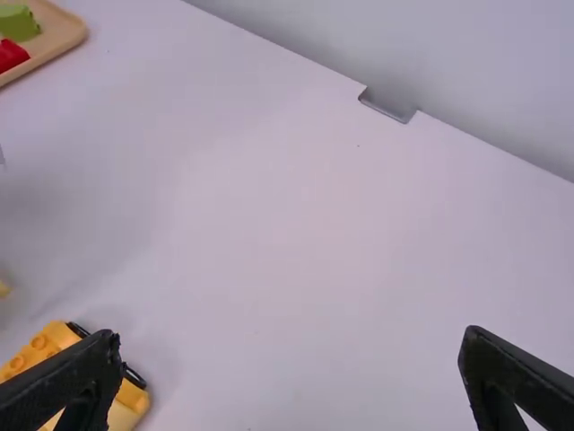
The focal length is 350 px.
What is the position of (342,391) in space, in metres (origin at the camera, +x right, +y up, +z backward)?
(0.039, -0.123, -0.251)

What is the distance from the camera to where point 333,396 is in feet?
0.817

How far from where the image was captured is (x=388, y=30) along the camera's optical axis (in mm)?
386

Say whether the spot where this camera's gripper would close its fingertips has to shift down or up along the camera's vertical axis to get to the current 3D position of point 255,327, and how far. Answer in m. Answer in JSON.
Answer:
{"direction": "down", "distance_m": 0.048}

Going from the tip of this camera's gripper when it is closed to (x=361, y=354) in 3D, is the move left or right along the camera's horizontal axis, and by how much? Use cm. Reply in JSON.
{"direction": "right", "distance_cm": 5.5}

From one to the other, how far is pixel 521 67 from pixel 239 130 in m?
0.285

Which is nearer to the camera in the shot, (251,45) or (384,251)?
(384,251)

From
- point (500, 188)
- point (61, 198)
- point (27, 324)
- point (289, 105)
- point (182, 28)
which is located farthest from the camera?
point (182, 28)

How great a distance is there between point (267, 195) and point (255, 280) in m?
0.086

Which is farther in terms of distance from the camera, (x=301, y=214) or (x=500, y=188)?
(x=500, y=188)

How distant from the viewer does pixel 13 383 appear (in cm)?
6.5

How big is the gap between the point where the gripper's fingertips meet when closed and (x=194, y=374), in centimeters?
18.9

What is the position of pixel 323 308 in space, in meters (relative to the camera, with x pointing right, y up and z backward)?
(0.028, -0.071, -0.282)

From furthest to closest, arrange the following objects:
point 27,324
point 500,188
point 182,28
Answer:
point 182,28 → point 500,188 → point 27,324

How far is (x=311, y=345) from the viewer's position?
267 millimetres

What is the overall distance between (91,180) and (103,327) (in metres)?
0.146

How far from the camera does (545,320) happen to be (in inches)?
11.13

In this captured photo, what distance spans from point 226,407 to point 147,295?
0.106m

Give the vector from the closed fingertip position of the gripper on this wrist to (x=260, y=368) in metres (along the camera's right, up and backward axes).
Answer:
(-0.021, -0.074, -0.162)

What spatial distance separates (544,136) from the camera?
36.4cm

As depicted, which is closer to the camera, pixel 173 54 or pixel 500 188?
pixel 500 188

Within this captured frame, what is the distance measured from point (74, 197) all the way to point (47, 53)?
21.6cm

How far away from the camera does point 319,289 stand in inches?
11.39

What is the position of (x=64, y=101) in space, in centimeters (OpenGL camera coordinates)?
(-25.1, 13.3, -39.0)

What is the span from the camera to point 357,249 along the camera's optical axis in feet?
1.016

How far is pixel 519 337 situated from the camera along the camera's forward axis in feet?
0.902

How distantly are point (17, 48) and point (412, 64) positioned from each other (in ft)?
1.480
